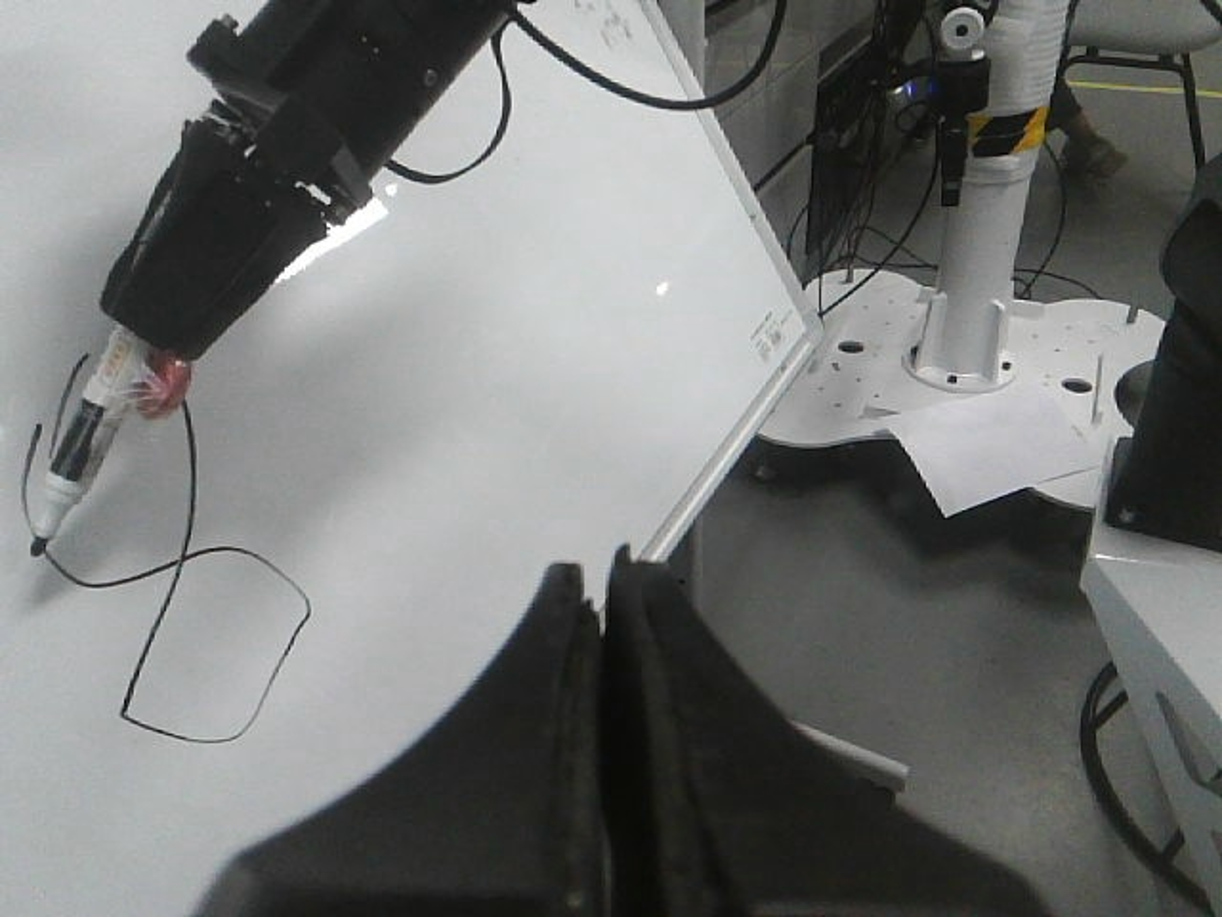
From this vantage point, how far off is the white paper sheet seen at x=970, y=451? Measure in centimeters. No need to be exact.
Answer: 188 cm
